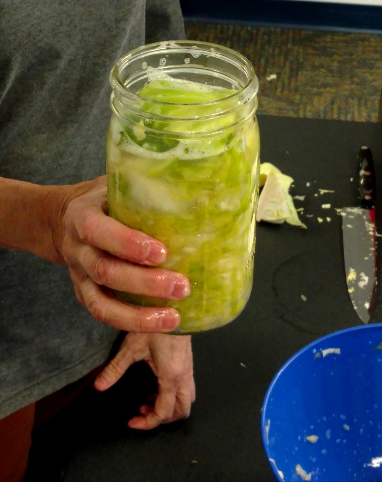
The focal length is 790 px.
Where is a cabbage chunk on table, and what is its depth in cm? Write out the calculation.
Pixel: (276, 197)
Endpoints: (265, 162), (283, 222)
Size in the image = √((283 − 265)² + (222 − 162)²) = 63 px
True size ≈ 6.3 cm
Distance from the camera = focal length × true size ÷ size in the image = 790 × 6.3 ÷ 63 = 79.0 cm
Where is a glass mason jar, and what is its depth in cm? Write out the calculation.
Pixel: (188, 169)
Endpoints: (170, 42), (210, 328)
Size in the image = √((210 − 170)² + (328 − 42)²) = 289 px
True size ≈ 17.1 cm
Distance from the camera = focal length × true size ÷ size in the image = 790 × 17.1 ÷ 289 = 46.7 cm
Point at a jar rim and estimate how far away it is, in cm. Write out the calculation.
Pixel: (183, 45)
Endpoints: (111, 69), (254, 70)
Size in the image = √((254 − 111)² + (70 − 69)²) = 143 px
True size ≈ 8.8 cm
Distance from the camera = focal length × true size ÷ size in the image = 790 × 8.8 ÷ 143 = 48.6 cm
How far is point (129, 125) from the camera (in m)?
0.459
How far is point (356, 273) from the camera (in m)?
0.726
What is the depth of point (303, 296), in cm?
71.2
